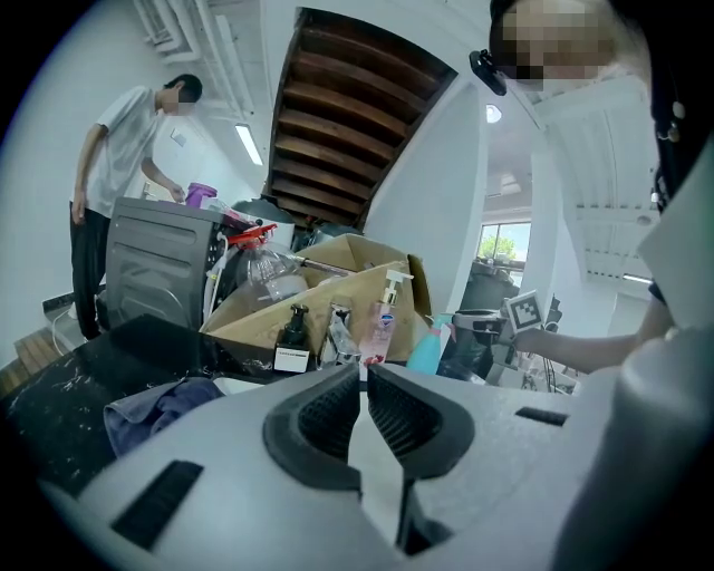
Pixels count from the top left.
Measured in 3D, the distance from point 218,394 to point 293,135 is 1.99 m.
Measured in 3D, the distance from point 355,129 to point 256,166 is 2.43 m.
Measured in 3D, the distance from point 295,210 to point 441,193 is 1.70 m.
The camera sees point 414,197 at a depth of 1.24 m.
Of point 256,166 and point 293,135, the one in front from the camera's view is point 293,135.
